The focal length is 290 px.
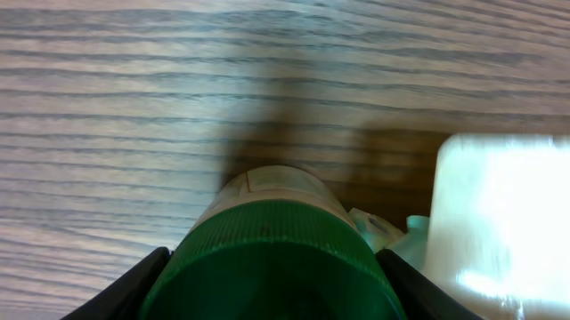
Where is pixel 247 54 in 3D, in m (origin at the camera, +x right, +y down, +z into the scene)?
(-0.015, -0.045, 0.125)

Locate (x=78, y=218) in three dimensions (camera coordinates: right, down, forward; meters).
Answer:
(-0.104, 0.031, 0.147)

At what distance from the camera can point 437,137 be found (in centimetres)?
14.0

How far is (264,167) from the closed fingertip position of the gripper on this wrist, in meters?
0.06

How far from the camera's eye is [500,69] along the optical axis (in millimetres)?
131

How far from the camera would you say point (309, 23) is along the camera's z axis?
0.401ft

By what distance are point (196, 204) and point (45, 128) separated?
3.03 inches

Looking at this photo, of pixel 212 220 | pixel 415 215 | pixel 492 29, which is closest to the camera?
pixel 212 220

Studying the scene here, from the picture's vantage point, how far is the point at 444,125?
138 mm

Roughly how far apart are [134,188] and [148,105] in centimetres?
4.3

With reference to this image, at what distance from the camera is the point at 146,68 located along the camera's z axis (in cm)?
12.6

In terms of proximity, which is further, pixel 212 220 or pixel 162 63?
pixel 162 63

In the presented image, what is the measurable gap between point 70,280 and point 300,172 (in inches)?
5.56

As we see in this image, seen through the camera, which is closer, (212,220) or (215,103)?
(212,220)

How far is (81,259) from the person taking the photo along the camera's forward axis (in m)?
0.15

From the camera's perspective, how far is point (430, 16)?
0.403 feet

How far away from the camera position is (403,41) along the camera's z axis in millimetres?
126

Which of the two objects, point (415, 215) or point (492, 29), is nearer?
point (492, 29)

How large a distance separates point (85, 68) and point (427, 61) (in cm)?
15.1

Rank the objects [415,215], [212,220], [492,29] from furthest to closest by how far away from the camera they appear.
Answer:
[415,215] → [492,29] → [212,220]

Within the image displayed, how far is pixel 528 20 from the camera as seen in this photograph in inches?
4.91

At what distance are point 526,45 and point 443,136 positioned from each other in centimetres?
5.2

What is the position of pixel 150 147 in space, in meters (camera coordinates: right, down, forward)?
(-0.063, -0.005, 0.136)

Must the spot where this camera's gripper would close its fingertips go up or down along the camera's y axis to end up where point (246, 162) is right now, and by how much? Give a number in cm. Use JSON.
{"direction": "up", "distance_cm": 3.3}

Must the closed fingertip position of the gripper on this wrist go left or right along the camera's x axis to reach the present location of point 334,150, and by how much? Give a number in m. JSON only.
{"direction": "right", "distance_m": 0.025}

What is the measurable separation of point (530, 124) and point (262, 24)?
0.14 meters

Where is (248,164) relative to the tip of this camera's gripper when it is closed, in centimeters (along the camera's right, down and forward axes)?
(-1.6, -3.2, 4.6)
